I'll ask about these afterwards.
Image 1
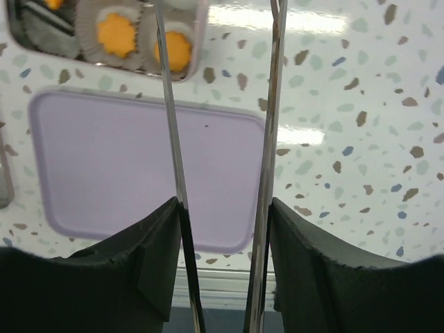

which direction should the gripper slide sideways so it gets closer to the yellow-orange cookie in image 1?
Left

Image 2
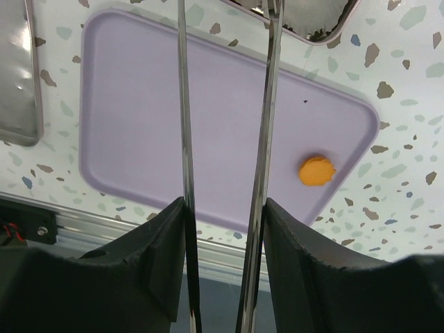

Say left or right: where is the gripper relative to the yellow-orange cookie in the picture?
Left

